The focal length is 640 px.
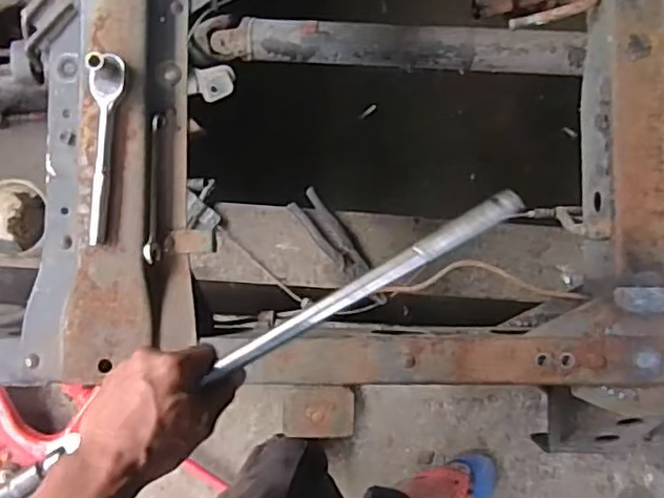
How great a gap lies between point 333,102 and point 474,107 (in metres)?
0.324

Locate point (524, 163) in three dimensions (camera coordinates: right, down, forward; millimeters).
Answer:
(431, -192, 1437)

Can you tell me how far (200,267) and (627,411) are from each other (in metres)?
0.643

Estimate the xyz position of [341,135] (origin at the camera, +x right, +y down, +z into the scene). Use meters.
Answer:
(0.021, -0.245, 1.373)

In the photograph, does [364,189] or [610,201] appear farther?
[364,189]

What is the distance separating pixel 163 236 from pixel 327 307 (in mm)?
238

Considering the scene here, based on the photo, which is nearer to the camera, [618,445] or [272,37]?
[618,445]

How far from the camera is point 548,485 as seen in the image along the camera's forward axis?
128.1cm

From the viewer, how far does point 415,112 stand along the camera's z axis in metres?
1.418

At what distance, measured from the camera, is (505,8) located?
3.844 ft

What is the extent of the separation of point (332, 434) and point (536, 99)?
40.48 inches

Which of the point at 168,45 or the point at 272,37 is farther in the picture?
the point at 272,37

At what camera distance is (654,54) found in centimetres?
67.9

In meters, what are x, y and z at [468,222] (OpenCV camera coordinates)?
(0.111, -0.022, 0.524)

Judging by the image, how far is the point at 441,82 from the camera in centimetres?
141.6

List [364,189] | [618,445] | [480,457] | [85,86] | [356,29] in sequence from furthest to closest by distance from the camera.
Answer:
1. [364,189]
2. [480,457]
3. [356,29]
4. [618,445]
5. [85,86]

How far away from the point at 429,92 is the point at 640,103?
0.767 metres

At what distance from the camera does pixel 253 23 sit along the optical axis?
1.008 meters

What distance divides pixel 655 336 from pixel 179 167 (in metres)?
0.530

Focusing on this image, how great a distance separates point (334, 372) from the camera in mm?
663

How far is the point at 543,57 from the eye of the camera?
97.7 centimetres

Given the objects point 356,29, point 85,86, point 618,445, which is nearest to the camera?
point 85,86

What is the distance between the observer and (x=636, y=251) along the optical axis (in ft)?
2.226
